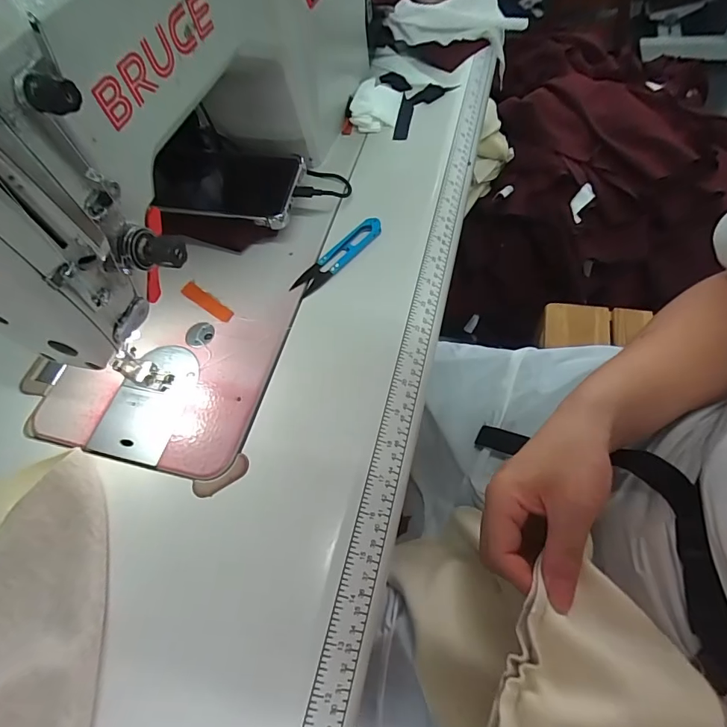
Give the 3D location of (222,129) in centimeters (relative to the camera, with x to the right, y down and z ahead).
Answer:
(-14.4, -23.8, 44.6)

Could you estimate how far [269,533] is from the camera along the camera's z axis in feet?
0.95

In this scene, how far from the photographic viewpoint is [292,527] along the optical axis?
291mm

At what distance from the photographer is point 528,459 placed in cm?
30.1

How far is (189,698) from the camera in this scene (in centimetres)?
24.2

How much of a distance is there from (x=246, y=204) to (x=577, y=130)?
630 mm

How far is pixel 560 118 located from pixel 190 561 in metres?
0.89

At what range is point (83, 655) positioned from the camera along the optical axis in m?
0.25

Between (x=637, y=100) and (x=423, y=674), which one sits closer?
(x=423, y=674)

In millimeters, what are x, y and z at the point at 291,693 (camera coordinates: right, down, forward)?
(-40, 182, 241)

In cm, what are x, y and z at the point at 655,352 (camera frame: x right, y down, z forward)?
(22.2, -0.8, 33.3)

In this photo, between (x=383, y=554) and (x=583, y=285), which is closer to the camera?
(x=383, y=554)

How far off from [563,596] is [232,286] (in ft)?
1.13

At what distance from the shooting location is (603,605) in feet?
0.90

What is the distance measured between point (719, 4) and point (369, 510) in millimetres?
2022

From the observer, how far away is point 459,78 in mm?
497

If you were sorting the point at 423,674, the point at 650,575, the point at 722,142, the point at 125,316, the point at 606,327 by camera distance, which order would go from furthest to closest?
the point at 722,142 → the point at 606,327 → the point at 423,674 → the point at 650,575 → the point at 125,316

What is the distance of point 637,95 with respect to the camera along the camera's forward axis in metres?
0.82

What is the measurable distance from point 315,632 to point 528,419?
11.87 inches

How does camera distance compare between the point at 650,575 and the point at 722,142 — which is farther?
the point at 722,142

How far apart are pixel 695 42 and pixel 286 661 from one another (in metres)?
2.02

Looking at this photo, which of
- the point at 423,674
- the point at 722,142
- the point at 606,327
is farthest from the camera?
the point at 722,142

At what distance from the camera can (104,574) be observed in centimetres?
27.6
